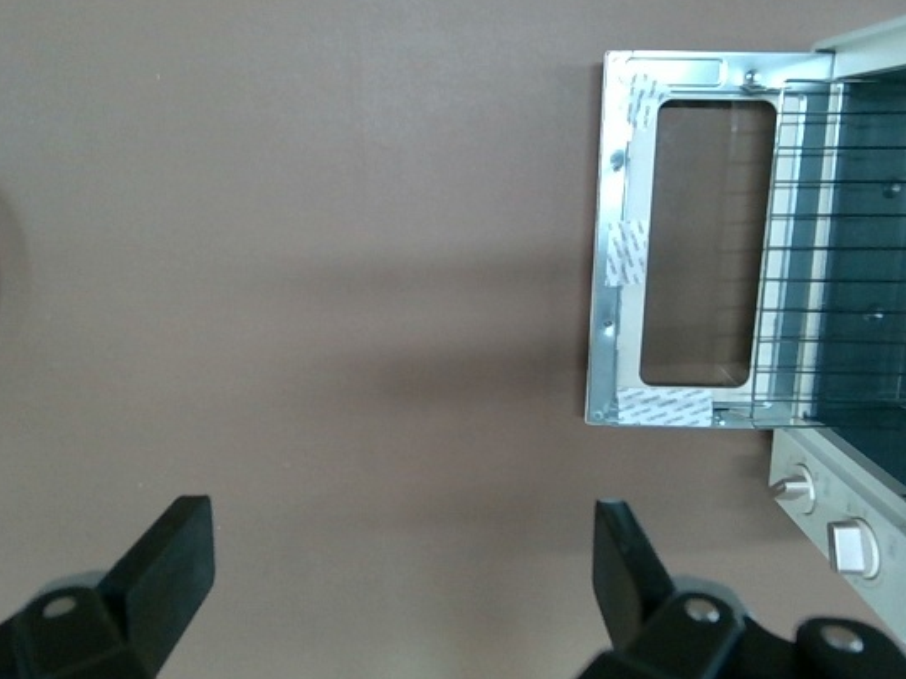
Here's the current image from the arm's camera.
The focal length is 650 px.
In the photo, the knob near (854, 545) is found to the right of the gripper.
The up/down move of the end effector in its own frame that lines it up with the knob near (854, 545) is 14.6 cm down.
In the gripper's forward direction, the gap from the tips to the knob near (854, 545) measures 23.5 cm.
